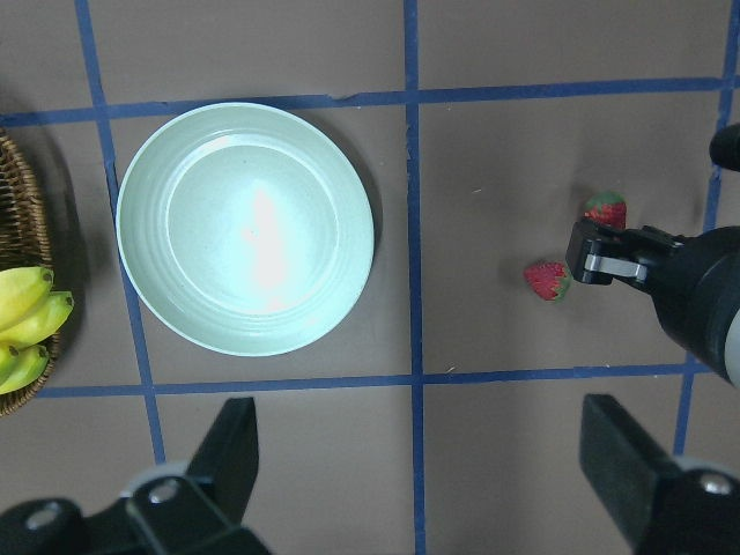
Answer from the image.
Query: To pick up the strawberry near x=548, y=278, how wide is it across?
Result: 1.3 inches
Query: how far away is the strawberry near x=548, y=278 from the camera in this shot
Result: The depth is 16.8 inches.
